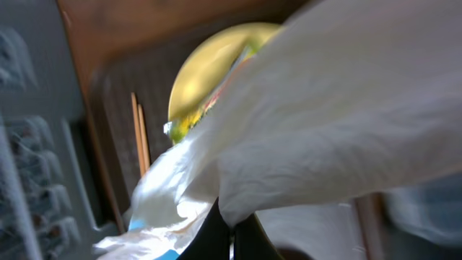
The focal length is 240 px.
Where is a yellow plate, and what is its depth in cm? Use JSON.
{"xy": [207, 64], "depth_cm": 25.8}
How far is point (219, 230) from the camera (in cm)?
6.6
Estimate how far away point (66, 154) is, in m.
0.283
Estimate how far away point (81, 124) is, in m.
0.309
